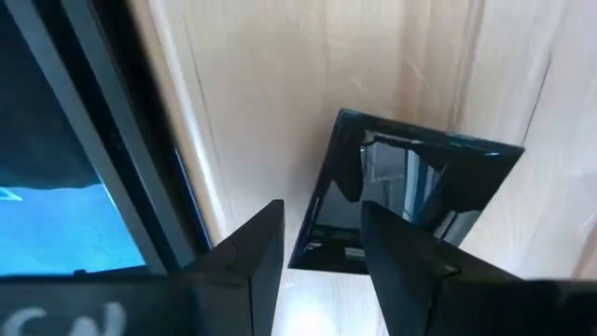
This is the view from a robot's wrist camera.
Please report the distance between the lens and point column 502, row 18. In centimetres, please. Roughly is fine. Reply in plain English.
The depth is 10 centimetres.
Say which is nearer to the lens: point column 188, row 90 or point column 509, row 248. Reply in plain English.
Point column 188, row 90 sits closer.
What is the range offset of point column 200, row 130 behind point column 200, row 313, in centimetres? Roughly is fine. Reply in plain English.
Around 7 centimetres deeper.
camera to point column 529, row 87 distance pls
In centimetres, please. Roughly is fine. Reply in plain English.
That's 11 centimetres.
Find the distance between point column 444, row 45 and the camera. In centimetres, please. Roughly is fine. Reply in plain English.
I'd say 10 centimetres.
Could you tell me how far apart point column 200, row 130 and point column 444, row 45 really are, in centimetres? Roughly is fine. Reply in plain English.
Roughly 9 centimetres.
